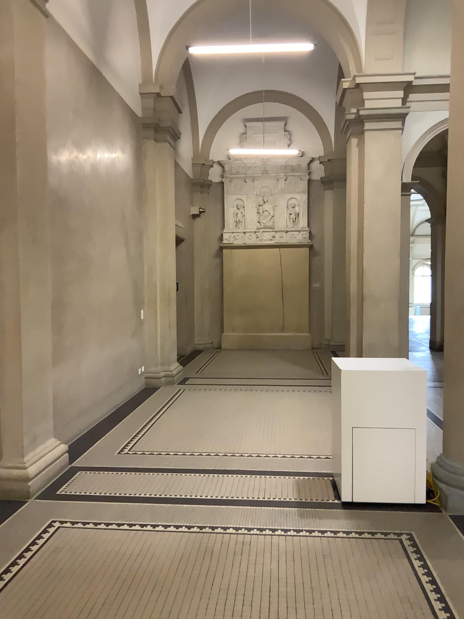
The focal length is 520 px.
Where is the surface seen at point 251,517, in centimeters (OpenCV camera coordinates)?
(14, 148, 356)

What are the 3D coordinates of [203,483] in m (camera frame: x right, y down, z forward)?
(-0.23, 1.47, 4.18)

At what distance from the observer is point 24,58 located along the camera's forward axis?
13.3 ft

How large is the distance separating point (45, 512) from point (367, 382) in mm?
2476

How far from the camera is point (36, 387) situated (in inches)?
165

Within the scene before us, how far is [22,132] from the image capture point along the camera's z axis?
398cm

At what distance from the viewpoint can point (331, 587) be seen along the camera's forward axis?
2.74 metres

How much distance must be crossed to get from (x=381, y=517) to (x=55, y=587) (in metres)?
2.14

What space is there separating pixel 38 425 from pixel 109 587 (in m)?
1.86

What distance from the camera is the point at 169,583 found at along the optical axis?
2789 mm

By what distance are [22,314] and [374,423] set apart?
278 cm

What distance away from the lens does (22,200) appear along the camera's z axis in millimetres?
3959

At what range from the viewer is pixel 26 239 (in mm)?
3994

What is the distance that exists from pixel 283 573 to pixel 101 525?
1316mm

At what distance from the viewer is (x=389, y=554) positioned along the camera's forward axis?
307cm

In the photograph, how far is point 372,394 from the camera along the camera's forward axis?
3.72 metres

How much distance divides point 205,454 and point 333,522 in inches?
65.0

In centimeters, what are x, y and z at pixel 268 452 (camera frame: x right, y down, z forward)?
(35, 141, 486)
